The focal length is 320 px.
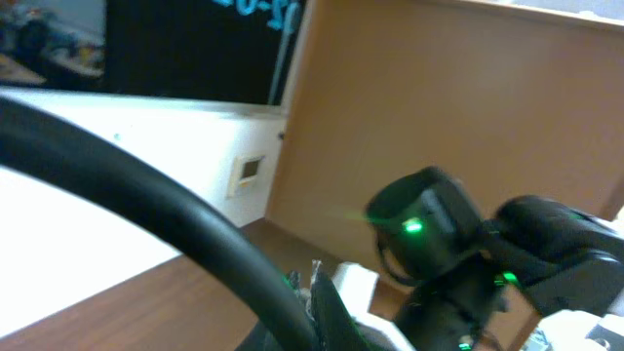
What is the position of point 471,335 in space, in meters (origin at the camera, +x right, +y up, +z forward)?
(0.112, -0.113, 0.222)

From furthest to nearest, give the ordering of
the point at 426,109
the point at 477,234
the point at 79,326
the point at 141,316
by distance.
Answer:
the point at 426,109
the point at 141,316
the point at 79,326
the point at 477,234

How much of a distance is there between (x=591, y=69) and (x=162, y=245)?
1.023 m

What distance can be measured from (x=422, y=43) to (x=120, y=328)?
913 mm

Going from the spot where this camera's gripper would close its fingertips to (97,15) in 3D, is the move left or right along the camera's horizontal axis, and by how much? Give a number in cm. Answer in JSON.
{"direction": "left", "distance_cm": 34.4}

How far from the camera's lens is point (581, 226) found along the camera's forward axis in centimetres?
20.8

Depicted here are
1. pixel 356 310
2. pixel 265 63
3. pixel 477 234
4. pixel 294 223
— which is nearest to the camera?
pixel 356 310

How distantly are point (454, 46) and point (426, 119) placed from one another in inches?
7.29

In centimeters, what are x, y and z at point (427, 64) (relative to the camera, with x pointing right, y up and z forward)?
(29.2, 28.3, 80.3)

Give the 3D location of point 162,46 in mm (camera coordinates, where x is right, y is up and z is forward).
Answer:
(-293, 253, 613)

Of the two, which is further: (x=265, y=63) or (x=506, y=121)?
(x=265, y=63)

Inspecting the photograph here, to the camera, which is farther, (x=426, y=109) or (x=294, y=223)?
(x=294, y=223)

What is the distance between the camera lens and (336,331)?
0.198 ft

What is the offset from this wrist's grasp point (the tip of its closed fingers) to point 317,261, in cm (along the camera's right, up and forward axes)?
(1.5, -23.2, 88.7)

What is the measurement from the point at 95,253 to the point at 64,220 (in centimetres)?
10.3

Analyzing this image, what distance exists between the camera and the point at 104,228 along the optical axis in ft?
1.955

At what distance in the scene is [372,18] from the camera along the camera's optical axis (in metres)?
0.848

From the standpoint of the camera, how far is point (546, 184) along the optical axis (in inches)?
28.66

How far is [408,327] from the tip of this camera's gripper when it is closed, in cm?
16.5

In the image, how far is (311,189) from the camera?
3.439ft

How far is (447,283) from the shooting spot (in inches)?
9.16

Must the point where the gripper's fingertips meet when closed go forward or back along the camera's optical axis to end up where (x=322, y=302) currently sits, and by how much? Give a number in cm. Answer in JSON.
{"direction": "back", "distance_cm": 2.4}

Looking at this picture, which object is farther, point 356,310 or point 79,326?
point 79,326

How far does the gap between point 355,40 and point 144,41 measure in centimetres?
54.0

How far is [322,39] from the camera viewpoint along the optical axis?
928 mm

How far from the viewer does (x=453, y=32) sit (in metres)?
0.764

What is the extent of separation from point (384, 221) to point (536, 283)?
4.15 inches
